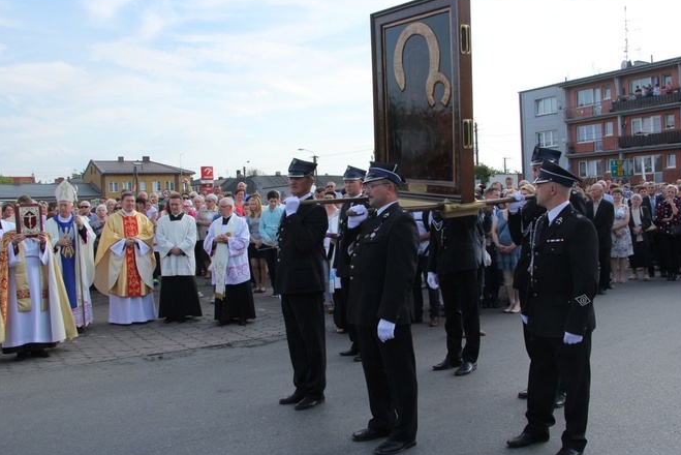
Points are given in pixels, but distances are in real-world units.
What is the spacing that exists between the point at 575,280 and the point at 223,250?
6855mm

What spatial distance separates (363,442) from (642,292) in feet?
28.9

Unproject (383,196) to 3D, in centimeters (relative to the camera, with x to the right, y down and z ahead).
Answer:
(32, -22, 475)

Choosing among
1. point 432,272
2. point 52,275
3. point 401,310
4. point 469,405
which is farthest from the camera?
point 52,275

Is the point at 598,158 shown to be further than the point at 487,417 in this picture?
Yes

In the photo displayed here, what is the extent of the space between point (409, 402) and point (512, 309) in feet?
19.6

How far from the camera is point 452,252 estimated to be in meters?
6.68

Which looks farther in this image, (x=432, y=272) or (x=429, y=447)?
(x=432, y=272)

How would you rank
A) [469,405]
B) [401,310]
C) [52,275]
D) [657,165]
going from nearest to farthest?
[401,310] < [469,405] < [52,275] < [657,165]

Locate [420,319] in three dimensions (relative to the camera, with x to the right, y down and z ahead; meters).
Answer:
(1.20, 1.38, 9.72)

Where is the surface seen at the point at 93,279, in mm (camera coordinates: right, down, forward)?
(-4207, 889, 11112)

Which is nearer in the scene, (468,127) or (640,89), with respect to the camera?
(468,127)

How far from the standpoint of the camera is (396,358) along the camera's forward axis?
464 cm

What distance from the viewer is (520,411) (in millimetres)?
5359

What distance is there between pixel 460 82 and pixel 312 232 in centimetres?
193

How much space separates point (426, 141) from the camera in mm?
5155

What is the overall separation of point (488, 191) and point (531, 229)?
4.88 m

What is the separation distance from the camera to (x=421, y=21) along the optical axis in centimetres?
502

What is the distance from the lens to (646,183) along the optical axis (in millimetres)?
14839

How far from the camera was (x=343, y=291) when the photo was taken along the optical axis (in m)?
8.04

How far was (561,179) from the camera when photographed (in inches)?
175

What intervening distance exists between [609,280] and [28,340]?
9.78 metres

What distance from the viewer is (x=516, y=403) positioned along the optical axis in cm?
554
